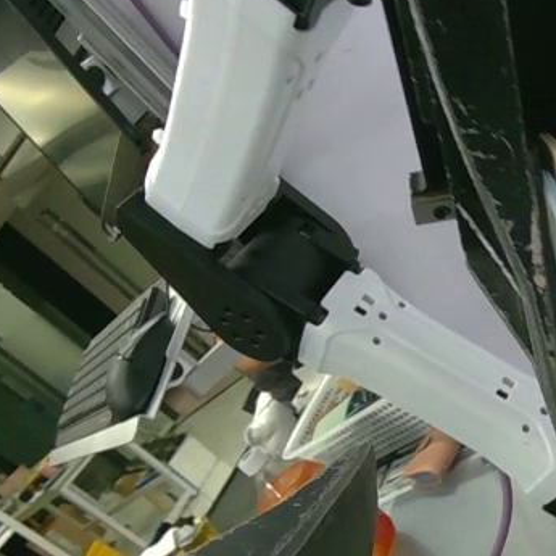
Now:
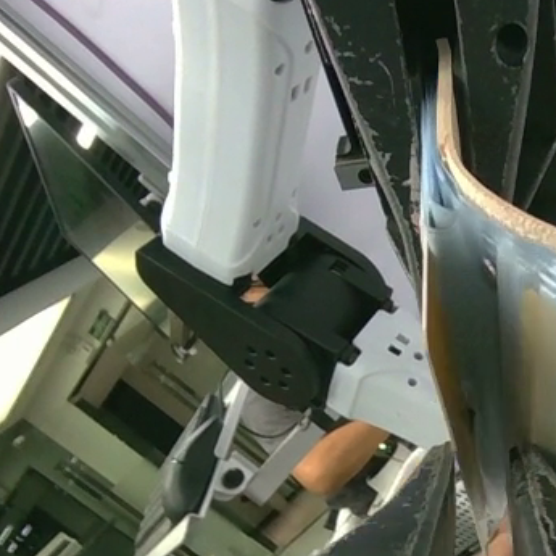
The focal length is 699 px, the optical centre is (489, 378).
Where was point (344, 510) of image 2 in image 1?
[265, 393]
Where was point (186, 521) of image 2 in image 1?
[135, 420]
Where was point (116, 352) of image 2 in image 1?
[3, 193]
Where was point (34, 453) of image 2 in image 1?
out of view
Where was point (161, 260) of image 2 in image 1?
moved
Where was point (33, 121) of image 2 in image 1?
out of view
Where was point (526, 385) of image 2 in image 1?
moved
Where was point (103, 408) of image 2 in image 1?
out of view
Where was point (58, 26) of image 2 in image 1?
out of view
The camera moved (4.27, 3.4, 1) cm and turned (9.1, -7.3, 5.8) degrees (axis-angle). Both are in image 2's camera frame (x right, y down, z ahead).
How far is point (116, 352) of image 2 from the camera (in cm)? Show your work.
Same point in image 1: (3, 193)
Lens distortion: too large to triangulate
Depth by eye ≈ 472.1 cm
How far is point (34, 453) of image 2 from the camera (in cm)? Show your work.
Same point in image 1: out of view, so can't triangulate
Depth by eye ≈ 454.0 cm
